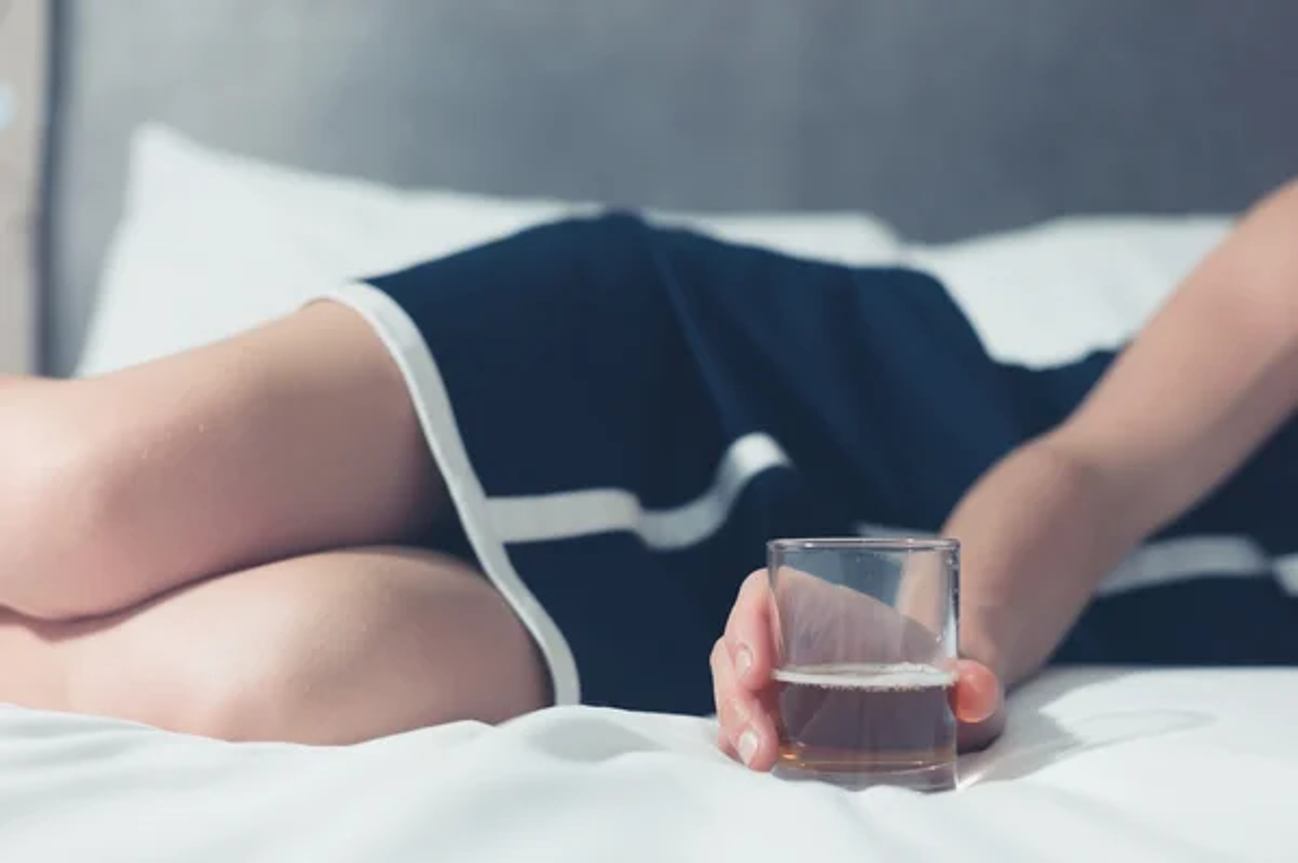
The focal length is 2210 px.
Along its longest axis, the glass rim measures 7.5 cm.
The estimated depth of the glass rim from the camera is 85.9 cm.
